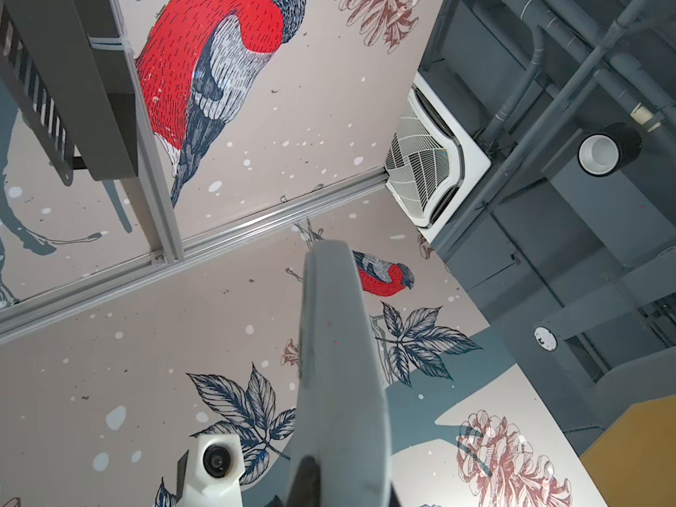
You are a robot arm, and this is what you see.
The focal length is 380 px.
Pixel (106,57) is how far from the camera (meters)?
approx. 0.384 metres
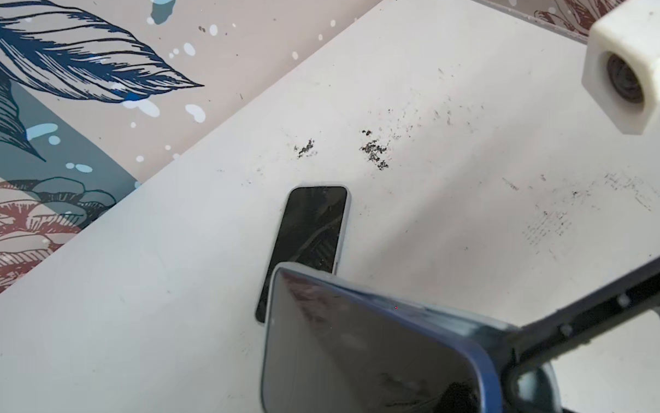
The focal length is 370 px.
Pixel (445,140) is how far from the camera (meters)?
approx. 0.416 metres
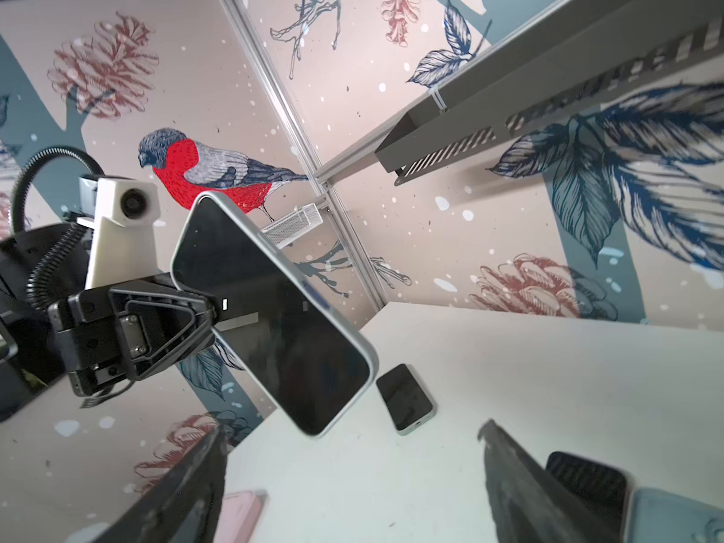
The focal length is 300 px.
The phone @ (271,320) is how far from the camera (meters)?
approx. 0.190 metres
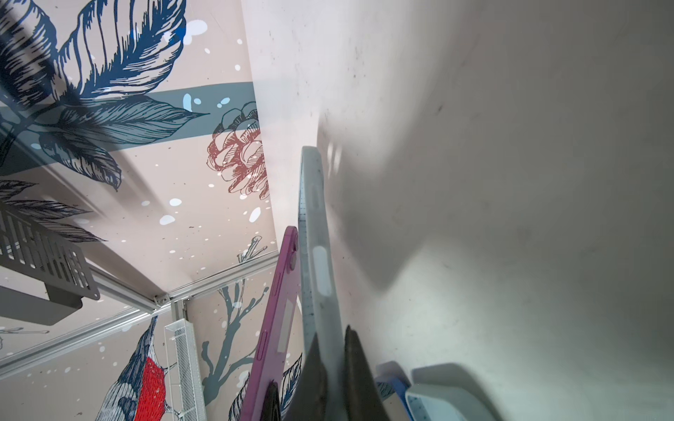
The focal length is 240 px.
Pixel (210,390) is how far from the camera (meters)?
approx. 0.694 metres
